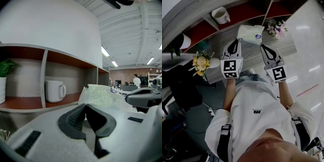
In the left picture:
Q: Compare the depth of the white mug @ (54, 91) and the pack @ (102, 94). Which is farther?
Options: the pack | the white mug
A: the white mug
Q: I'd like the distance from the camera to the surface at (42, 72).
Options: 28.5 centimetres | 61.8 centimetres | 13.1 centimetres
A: 13.1 centimetres
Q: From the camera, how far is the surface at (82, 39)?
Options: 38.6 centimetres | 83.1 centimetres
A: 38.6 centimetres
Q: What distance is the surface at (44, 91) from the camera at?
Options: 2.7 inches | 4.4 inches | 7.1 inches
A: 7.1 inches
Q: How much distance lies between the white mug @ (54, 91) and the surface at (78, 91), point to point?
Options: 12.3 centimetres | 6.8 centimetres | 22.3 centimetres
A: 22.3 centimetres
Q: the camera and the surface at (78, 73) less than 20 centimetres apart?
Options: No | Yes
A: No
